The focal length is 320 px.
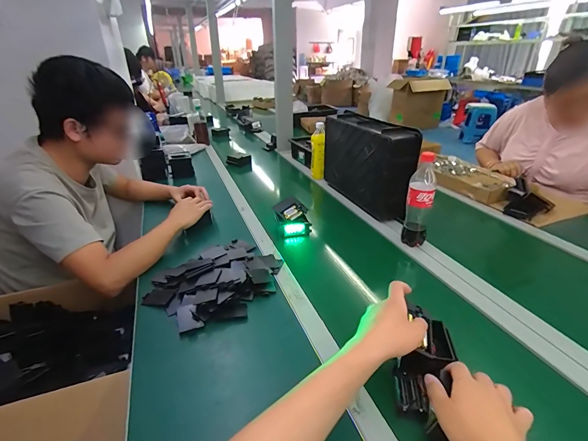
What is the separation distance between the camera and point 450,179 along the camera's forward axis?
1.160m

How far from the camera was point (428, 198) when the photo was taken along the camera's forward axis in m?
0.773

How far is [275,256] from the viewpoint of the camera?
2.679 ft

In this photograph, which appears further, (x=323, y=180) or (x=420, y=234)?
(x=323, y=180)

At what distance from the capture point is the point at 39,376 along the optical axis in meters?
0.624

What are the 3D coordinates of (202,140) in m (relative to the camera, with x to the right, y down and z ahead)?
(-0.556, -0.487, 1.950)

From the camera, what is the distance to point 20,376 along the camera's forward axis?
61.5 centimetres

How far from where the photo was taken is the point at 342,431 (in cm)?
43.1

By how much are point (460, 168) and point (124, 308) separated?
136.6 cm

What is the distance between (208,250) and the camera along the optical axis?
0.833m

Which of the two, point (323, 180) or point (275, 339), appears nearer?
point (275, 339)

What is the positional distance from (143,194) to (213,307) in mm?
691

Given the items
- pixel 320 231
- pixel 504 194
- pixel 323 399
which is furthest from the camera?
pixel 320 231

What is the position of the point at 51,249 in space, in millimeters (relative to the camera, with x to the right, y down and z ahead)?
(-518, 62, 686)

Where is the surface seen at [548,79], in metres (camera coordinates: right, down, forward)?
(0.863, -0.479, 1.086)

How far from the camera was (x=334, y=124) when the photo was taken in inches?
43.56

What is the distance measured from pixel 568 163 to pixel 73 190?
5.298 feet

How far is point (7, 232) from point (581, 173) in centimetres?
177.9

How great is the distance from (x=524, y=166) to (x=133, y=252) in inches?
54.80

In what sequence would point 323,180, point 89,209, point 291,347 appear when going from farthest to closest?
point 323,180 > point 89,209 > point 291,347

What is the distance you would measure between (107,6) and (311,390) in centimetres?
135.2

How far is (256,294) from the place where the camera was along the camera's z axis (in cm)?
68.2

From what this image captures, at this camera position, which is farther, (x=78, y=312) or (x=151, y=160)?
(x=151, y=160)
